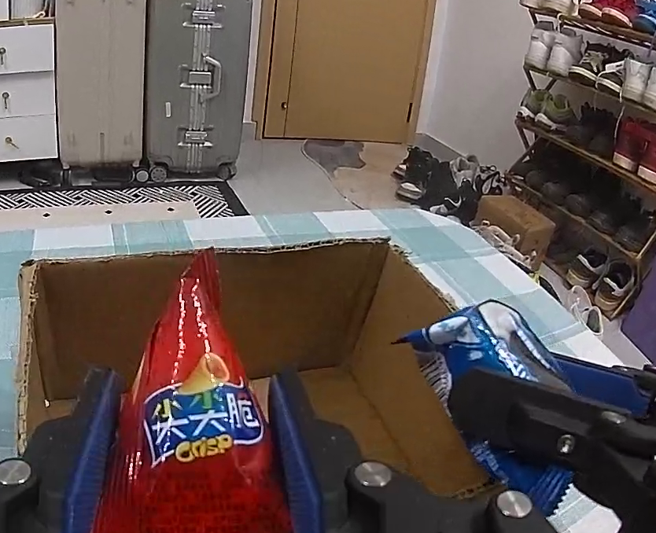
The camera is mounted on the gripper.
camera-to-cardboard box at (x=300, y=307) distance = 37.6 centimetres.
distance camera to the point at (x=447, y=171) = 264.0 centimetres.
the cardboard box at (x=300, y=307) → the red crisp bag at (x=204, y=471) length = 28.2 centimetres.
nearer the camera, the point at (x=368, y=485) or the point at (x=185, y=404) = The point at (x=368, y=485).
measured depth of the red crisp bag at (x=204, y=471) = 9.5 centimetres.
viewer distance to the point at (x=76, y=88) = 176.2 centimetres.
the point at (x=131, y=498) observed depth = 9.4 centimetres.
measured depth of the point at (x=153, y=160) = 207.6 centimetres.
